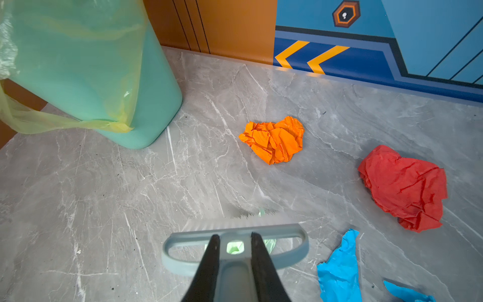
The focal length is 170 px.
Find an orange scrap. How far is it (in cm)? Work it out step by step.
Pixel: (274, 141)
Opposite edges: (248, 144), (302, 137)
Size in pixels = √((302 - 248)² + (144 - 137)²) = 54 px
Physical size ≈ 10.4 cm
Depth = focal length × physical size / size in pixels = 170 × 10.4 / 54 = 32.7 cm
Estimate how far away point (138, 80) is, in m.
0.28
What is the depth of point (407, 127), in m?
0.32
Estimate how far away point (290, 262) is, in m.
0.09
